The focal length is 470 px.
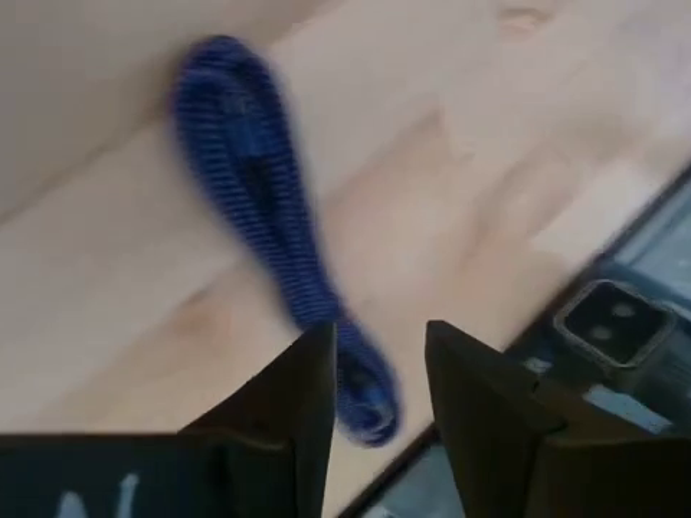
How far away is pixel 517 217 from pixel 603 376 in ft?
0.30

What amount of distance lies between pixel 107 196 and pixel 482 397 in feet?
0.32

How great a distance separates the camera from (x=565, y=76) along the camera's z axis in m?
0.20

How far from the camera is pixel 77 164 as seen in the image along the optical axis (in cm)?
10.7

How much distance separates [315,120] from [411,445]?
179 mm

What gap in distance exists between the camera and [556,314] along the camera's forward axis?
25.4 cm

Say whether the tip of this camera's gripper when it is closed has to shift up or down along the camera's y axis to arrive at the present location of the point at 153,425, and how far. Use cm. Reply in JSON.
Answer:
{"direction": "down", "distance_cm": 3.3}

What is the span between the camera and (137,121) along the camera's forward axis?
0.11 metres

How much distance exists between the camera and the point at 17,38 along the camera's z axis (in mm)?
93

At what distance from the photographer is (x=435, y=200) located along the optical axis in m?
0.18

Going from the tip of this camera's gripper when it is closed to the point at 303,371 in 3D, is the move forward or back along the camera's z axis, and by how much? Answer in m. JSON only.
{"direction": "back", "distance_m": 0.032}

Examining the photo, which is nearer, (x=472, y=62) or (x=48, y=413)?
(x=48, y=413)

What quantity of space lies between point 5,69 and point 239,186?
5.6 cm

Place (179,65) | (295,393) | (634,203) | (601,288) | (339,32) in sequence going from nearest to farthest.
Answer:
(295,393) < (179,65) < (339,32) < (601,288) < (634,203)

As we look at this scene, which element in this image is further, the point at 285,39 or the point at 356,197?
the point at 356,197

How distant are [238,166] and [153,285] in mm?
41

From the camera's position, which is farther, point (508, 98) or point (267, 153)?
point (508, 98)

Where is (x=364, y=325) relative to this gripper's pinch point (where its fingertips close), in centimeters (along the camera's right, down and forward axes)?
(-0.2, 0.7, 7.7)

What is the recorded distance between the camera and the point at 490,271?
0.22 metres

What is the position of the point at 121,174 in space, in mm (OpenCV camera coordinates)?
(-55, -21, 114)

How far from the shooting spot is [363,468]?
0.743 ft

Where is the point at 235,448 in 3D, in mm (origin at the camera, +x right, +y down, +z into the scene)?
(-9, 16, 39)

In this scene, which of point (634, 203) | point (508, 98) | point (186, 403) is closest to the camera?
point (186, 403)

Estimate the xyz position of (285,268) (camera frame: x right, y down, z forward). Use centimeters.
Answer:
(-1.9, 0.3, 14.7)

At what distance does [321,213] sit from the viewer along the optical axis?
0.15 meters

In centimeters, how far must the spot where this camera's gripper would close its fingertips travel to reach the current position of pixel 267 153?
6.2

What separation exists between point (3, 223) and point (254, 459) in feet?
0.31
